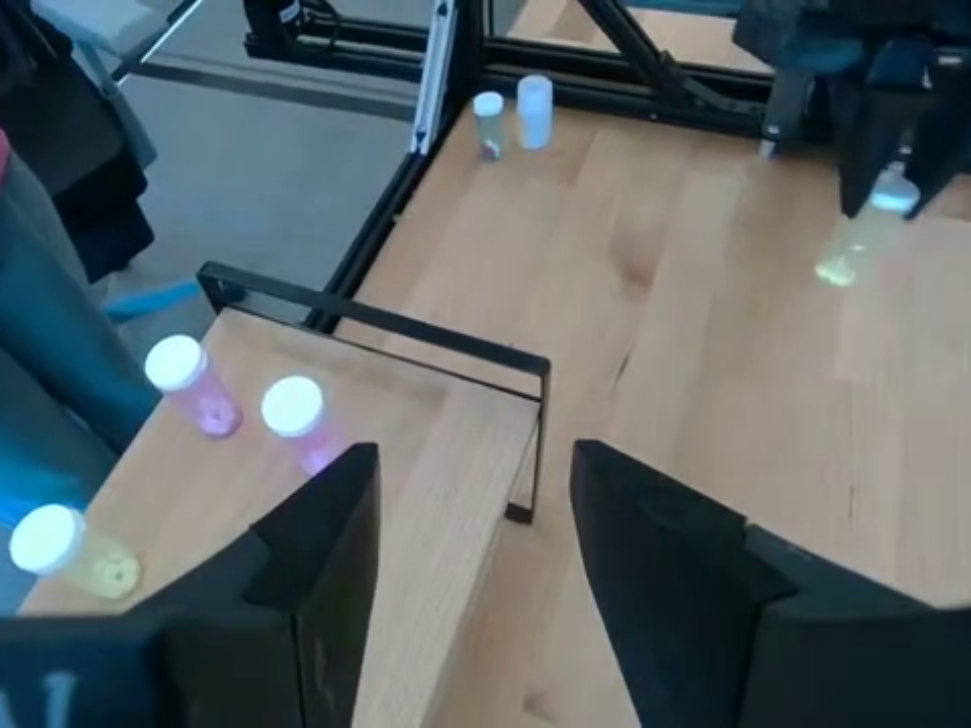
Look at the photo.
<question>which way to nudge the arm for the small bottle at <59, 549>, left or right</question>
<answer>Left</answer>
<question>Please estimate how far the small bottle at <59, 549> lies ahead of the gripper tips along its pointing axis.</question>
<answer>About 0.118 meters</answer>
